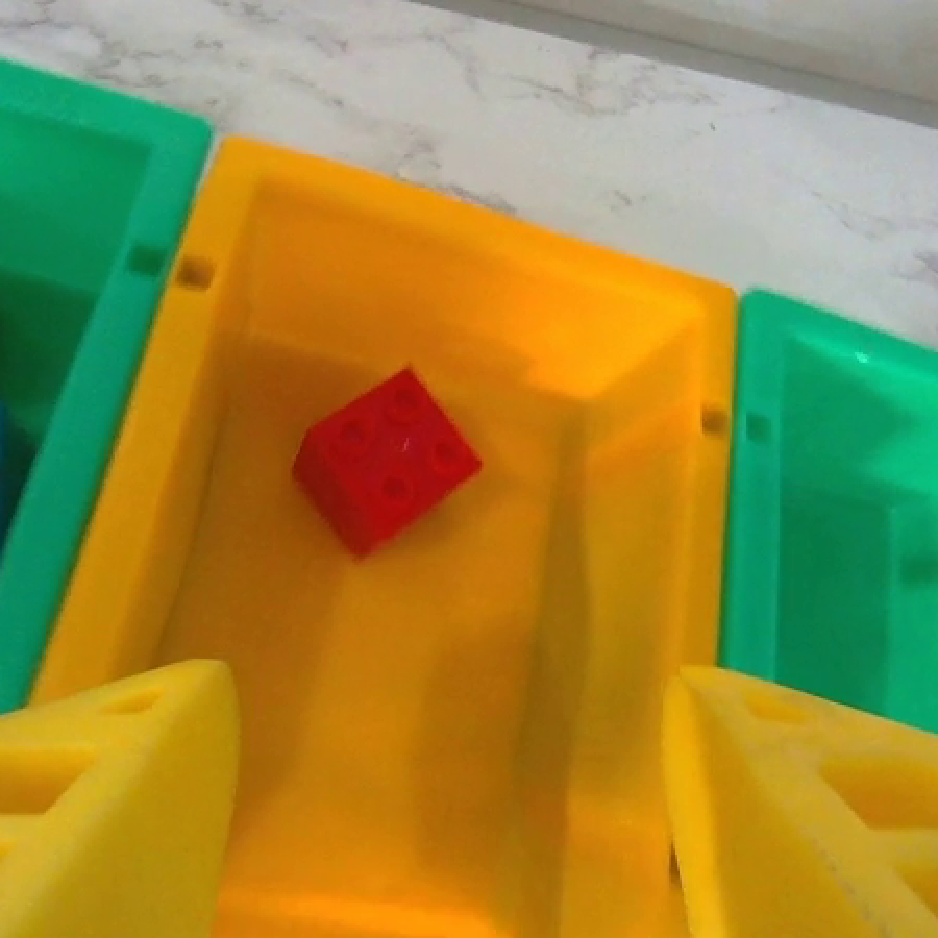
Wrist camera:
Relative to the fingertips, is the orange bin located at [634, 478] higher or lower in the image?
Higher
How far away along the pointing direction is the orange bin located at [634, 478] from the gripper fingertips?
About 10.1 centimetres
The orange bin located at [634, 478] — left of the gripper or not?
No
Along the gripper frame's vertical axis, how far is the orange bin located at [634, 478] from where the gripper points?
3.0 centimetres down
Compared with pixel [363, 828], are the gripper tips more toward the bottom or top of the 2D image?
Top
